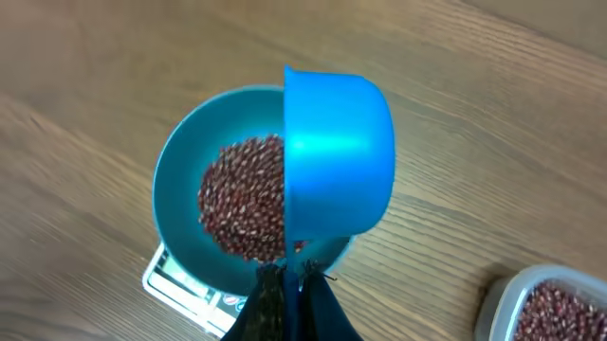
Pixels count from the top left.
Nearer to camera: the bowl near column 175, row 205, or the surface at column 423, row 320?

The bowl near column 175, row 205.

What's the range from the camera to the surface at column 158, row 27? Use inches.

Depth: 15.3 in.

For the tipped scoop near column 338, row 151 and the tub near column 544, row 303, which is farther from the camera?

That would be the tub.

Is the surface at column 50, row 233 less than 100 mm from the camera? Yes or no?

No

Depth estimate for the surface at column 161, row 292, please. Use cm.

Roughly 30.6 cm from the viewpoint.

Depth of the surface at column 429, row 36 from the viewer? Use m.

Looks like 0.381 m.

